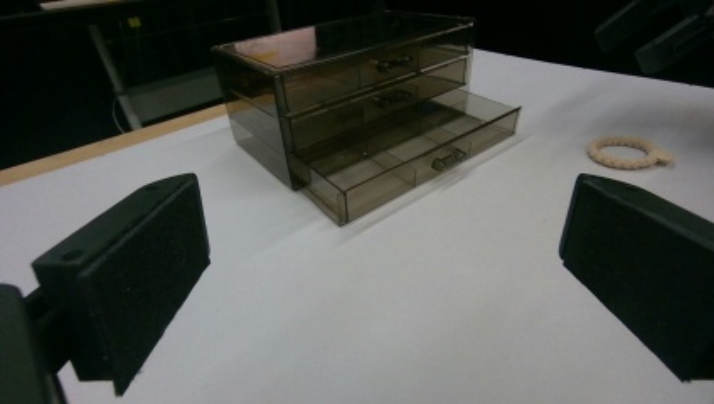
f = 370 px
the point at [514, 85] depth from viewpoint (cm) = 50.8
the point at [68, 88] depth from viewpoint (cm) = 138.7
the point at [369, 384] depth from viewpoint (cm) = 18.2
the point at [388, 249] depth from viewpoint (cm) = 25.9
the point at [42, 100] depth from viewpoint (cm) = 135.5
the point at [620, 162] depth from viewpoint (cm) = 32.1
